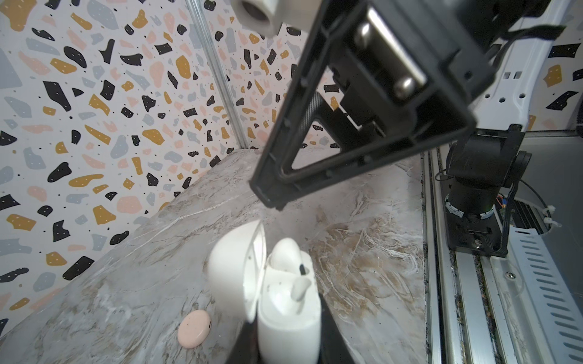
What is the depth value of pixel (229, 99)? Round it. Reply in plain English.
The z-distance from the camera to pixel (229, 99) is 86cm.
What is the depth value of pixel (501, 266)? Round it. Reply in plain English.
The z-distance from the camera to pixel (501, 266) is 30cm.
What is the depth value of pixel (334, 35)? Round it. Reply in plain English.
The z-distance from the camera to pixel (334, 35) is 7cm.
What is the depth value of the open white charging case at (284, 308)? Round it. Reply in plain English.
The z-distance from the camera to the open white charging case at (284, 308) is 6cm.
